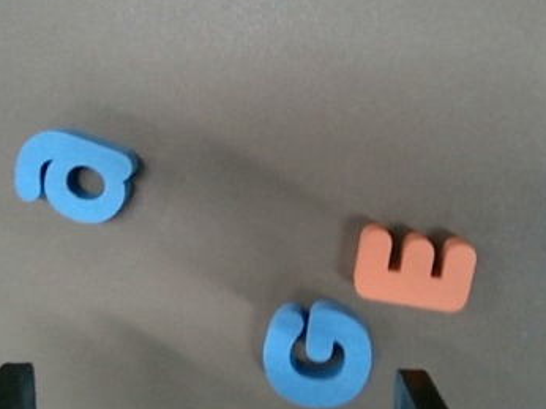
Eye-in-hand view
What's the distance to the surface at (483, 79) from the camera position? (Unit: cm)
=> 16.7 centimetres
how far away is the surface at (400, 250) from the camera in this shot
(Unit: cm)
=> 18.0 centimetres
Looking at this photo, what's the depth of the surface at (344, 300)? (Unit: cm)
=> 18.6 centimetres
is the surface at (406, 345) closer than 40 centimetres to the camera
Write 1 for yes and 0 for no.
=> 1
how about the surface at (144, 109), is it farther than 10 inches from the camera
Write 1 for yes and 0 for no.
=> 0
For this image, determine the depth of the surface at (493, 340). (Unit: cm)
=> 18.5 centimetres
